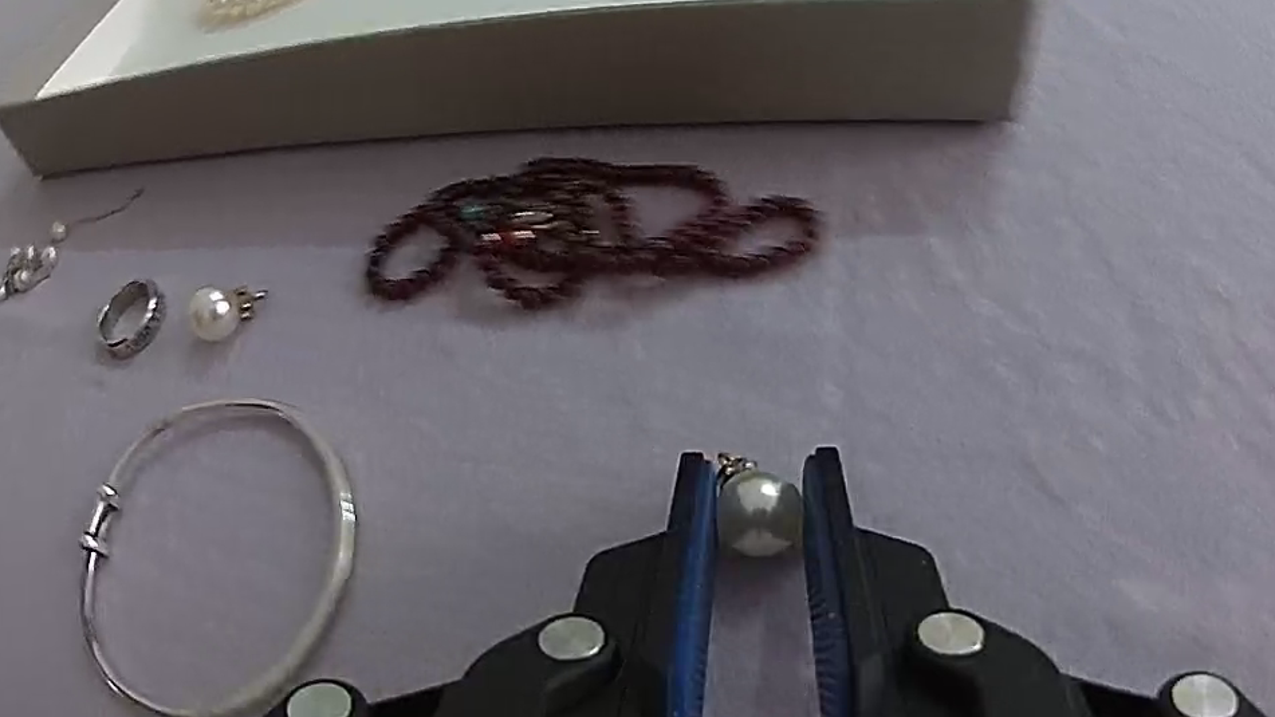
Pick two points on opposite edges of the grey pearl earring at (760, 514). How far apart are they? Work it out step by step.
True span ≈ 1.4 cm
Endpoints: (760, 468), (760, 559)
Span in the image = 559 - 468 = 91 px
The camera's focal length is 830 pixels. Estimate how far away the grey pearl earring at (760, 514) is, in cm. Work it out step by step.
Distance from the camera = focal length × true span / span in the image = 830 × 1.4 / 91 = 12.8 cm
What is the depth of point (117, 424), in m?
0.15
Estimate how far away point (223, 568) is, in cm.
12.7
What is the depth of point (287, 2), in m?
0.26
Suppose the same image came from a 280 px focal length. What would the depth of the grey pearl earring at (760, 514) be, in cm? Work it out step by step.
Distance from the camera = focal length × true span / span in the image = 280 × 1.4 / 91 = 4.3 cm
